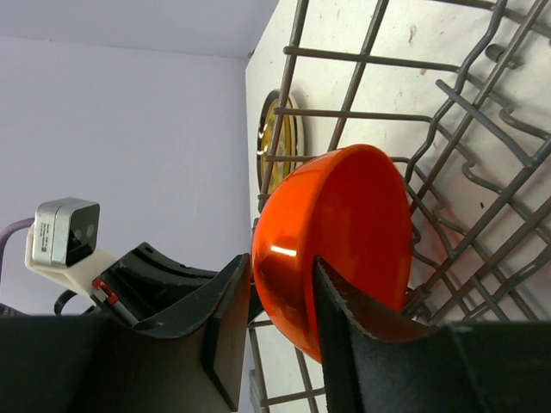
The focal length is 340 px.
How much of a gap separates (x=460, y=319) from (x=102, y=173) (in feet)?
2.326

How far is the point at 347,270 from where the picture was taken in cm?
19.9

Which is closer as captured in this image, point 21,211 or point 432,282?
point 432,282

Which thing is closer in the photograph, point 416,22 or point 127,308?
point 416,22

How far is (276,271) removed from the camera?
0.134 m

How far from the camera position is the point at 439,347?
35mm

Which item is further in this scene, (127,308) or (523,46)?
(127,308)

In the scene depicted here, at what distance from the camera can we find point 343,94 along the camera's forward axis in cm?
30.1

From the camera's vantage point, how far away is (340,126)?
0.588ft

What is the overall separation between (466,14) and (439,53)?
23 millimetres

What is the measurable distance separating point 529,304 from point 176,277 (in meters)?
0.219

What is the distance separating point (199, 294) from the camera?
9.7cm

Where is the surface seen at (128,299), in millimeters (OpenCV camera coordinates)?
(-108, 62, 236)

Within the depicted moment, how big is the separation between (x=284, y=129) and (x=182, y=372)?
343mm

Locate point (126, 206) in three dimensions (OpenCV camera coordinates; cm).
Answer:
(-32.7, -1.0, 71.0)

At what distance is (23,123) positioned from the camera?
650 millimetres

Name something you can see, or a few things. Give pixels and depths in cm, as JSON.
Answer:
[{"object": "orange bowl", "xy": [344, 215], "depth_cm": 19.7}]

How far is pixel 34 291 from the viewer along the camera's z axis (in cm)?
66.0
